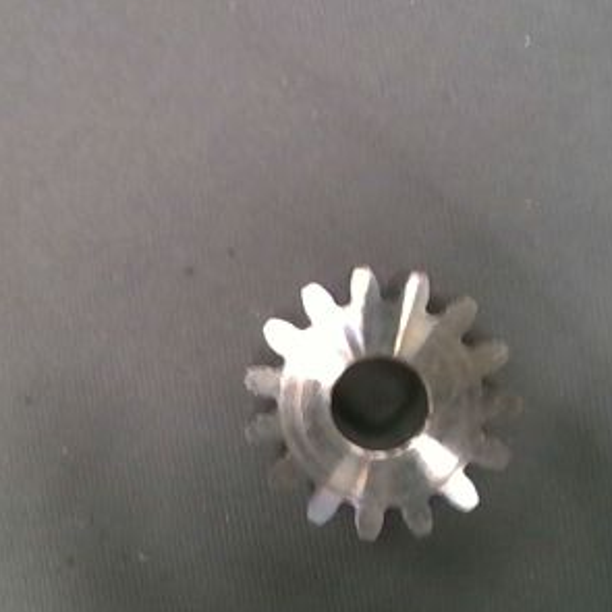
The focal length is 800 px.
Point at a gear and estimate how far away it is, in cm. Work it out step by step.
Location: (384, 399)
Opposite edges: (277, 407), (514, 397)
Size in pixels = sqrt((514 - 277)**2 + (407 - 397)**2) = 237 px
Actual size ~ 4.0 cm
Distance from the camera = focal length * actual size / size in pixels = 800 * 4.0 / 237 = 13.5 cm
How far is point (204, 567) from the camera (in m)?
0.142
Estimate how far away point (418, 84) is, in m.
0.141
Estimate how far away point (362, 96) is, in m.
0.142
